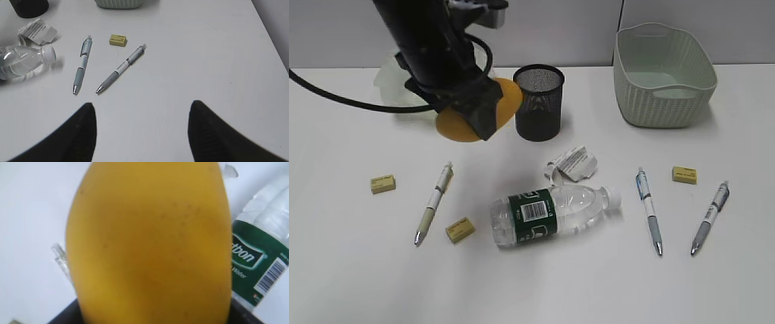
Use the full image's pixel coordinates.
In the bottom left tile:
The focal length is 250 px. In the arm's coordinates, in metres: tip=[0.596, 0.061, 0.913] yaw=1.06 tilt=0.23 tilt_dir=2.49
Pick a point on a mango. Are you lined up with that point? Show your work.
Mango: at (149, 257)
Where the gripper would land: (153, 314)
Gap right in the image ≈ -0.004 m
Gap up in the image ≈ 0.034 m
Image right, in the arm's axes = (cos(yaw), sin(yaw)) = (cos(1.06), sin(1.06)) = (0.489, 0.872)
Image up, in the arm's axes = (-sin(yaw), cos(yaw)) = (-0.872, 0.489)
Move = gap right · image right + gap up · image up = -0.004 · (0.489, 0.872) + 0.034 · (-0.872, 0.489) = (-0.032, 0.013) m
Goal = tip + move = (0.596, 0.061) + (-0.032, 0.013) = (0.564, 0.074) m
Distance to move = √((-0.032)² + 0.013²) = 0.035 m
Lined up (within 0.02 m)? 0.035 ≥ 0.02, so no
